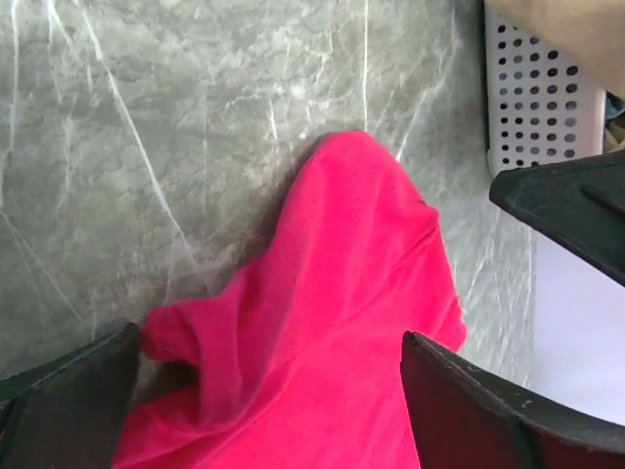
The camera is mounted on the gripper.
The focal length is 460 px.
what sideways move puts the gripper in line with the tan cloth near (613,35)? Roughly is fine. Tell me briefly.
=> Approximately 8 inches right.
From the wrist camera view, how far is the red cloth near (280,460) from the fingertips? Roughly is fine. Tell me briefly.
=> About 4 inches straight-line.
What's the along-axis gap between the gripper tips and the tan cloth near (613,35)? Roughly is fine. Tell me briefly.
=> Close to 8 inches.
